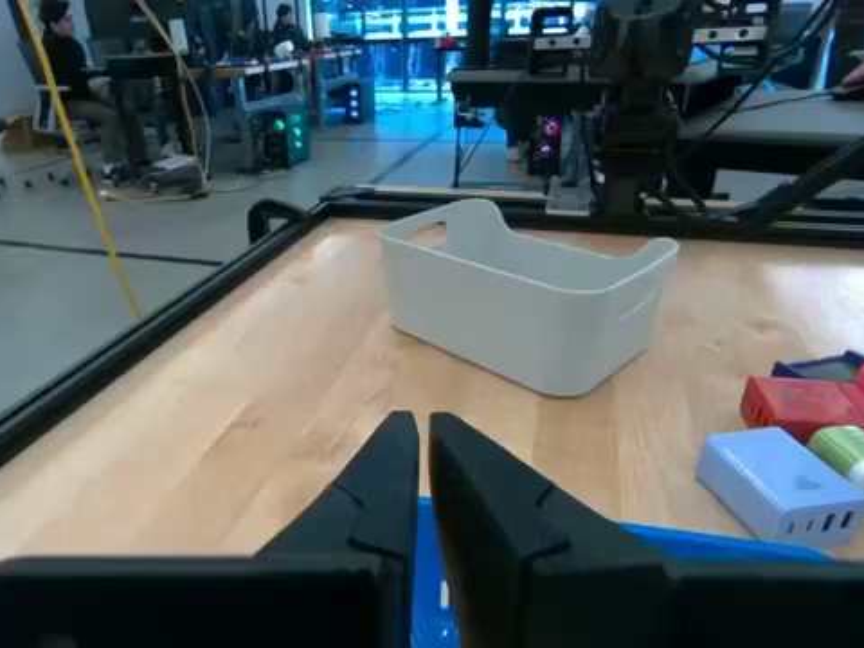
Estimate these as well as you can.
Left or right of the gripper: the red charger at x=794, y=404?
right
How much do the fingers need to go left or right to get in line with the basket at x=537, y=306? (in centimetres)
right by 10 cm
tcp to the red charger at x=794, y=404 along the approach axis, how far
(in centimetres)
around 21 cm
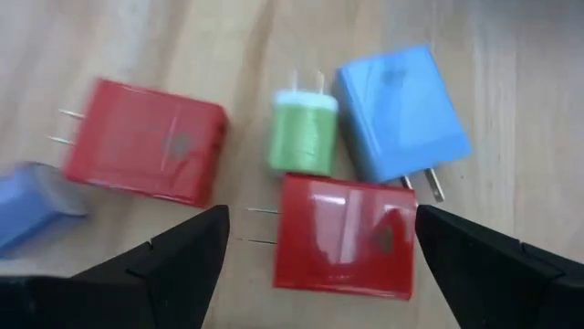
Left or right of the gripper: the red block at x=348, y=220?
right
How much do the fingers need to go left or right to get in line with the light blue charger at x=402, y=129? (in centimetres)
right by 3 cm
tcp to the light blue charger at x=402, y=129 along the approach axis, how far
(in centimetres)
around 2 cm
